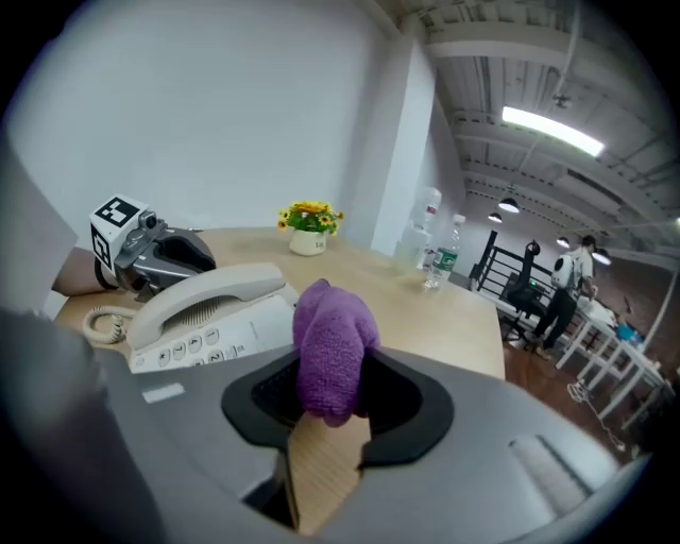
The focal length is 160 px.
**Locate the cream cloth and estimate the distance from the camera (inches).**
The camera can't see the cream cloth from here.

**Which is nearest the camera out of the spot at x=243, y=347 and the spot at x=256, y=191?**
The spot at x=243, y=347.

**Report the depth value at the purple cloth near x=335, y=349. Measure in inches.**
3.1 inches.

